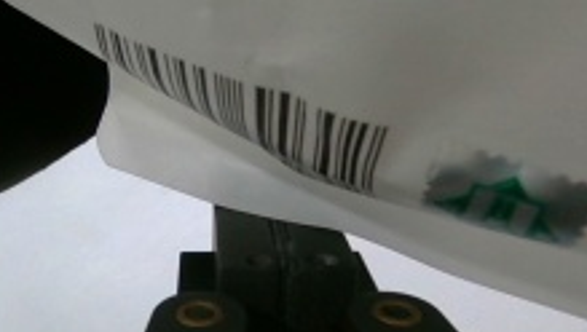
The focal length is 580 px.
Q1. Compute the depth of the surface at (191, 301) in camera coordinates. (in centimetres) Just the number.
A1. 7.7

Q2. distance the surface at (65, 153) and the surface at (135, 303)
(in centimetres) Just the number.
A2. 18.8

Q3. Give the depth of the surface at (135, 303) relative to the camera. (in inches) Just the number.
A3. 10.3

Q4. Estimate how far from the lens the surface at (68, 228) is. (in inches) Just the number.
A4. 12.6

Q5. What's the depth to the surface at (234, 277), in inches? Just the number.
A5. 3.3

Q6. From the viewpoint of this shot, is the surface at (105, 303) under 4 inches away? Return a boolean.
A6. False

